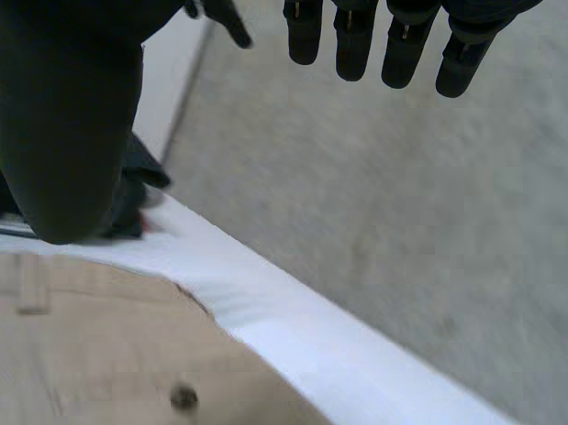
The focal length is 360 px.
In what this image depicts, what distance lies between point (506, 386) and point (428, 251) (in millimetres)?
220

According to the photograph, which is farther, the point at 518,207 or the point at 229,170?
the point at 229,170

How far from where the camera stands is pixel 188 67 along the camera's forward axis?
0.920 m

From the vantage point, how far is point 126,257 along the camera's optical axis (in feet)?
1.690

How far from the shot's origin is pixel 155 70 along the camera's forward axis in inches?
35.33

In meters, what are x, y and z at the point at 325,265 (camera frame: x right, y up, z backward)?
(0.079, -0.101, -0.696)

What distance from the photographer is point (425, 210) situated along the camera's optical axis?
1.968 feet

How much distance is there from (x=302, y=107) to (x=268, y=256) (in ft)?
1.050

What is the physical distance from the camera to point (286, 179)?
0.756 metres

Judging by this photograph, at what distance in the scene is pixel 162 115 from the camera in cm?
93.8

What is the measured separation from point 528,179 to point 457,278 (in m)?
0.180

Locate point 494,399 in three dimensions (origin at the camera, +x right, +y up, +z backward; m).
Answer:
(0.310, -0.277, -0.530)

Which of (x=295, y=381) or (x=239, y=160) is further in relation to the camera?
(x=239, y=160)

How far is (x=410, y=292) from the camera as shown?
1.988 feet

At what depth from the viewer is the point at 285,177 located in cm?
75.8

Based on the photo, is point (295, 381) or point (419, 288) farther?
point (419, 288)

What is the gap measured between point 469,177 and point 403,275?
0.192 metres
